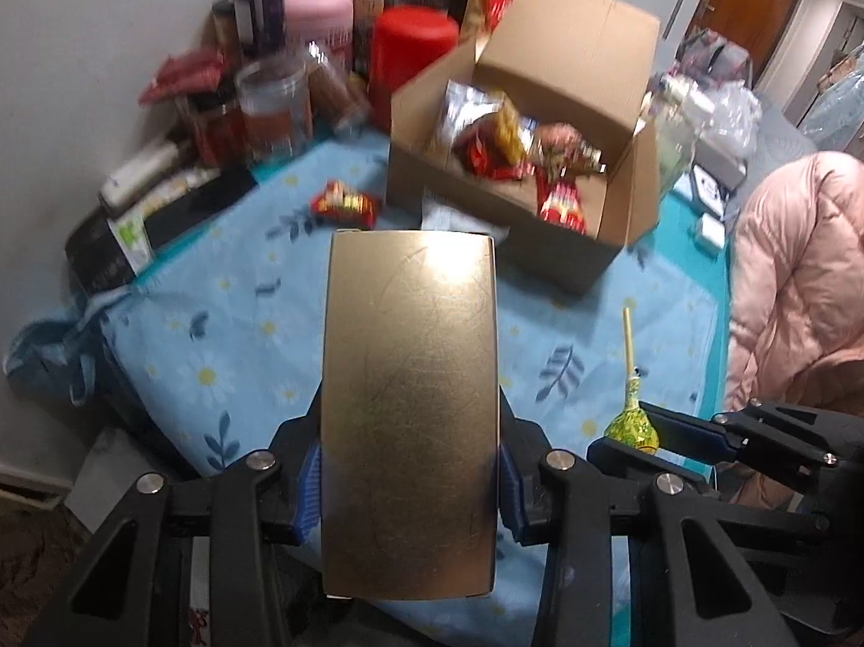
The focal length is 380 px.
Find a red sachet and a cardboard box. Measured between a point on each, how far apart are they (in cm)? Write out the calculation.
Red sachet: pixel (340, 203), depth ≈ 35.9 cm
Cardboard box: pixel (571, 54), depth ≈ 41.8 cm
Gap across the image ≈ 37.9 cm
Depth gap = 41.8 - 35.9 = 5.9 cm
Straight-line distance = sqrt(gap across the image^2 + depth gap^2) = sqrt(37.9^2 + 5.9^2) = 38.4 cm
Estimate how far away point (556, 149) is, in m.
0.407
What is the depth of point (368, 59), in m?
0.502
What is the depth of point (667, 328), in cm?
35.4
